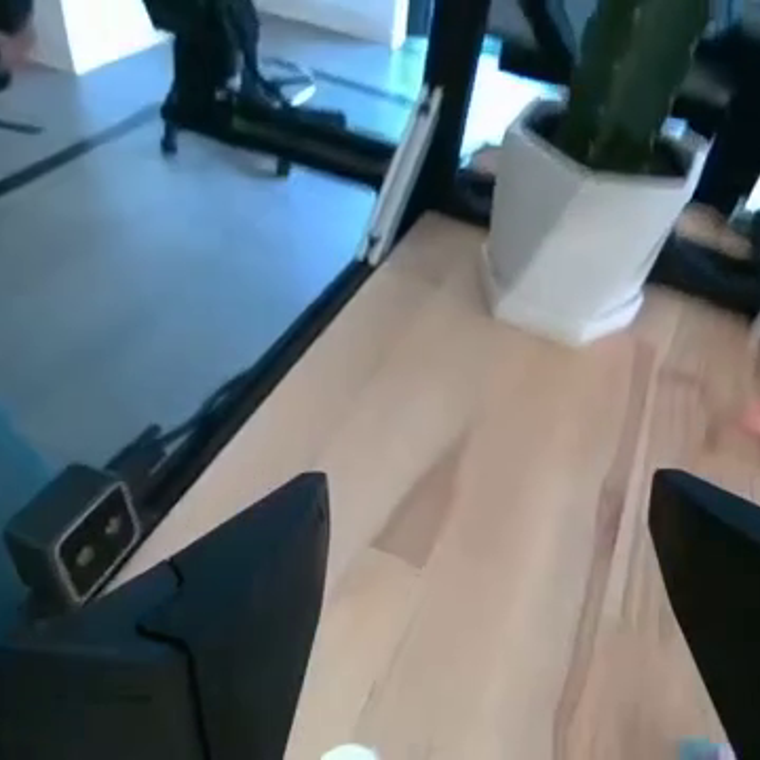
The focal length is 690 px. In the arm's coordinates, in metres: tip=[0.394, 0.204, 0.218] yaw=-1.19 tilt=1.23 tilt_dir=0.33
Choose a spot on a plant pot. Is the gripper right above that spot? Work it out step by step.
Plant pot: at (577, 239)
Spot straight below the gripper: below the image
Error right in the image ≈ 0.100 m
Error up in the image ≈ 0.337 m
Image right, in the arm's axes = (cos(yaw), sin(yaw)) = (cos(-1.19), sin(-1.19)) = (0.372, -0.928)
Image up, in the arm's axes = (-sin(yaw), cos(yaw)) = (0.928, 0.372)
Move = error right · image right + error up · image up = 0.100 · (0.372, -0.928) + 0.337 · (0.928, 0.372) = (0.350, 0.033) m
Goal = tip + move = (0.394, 0.204) + (0.350, 0.033) = (0.744, 0.237) m
Length of the move = √(0.350² + 0.033²) = 0.352 m
Lined up (within 0.02 m)? 0.352 ≥ 0.02, so no
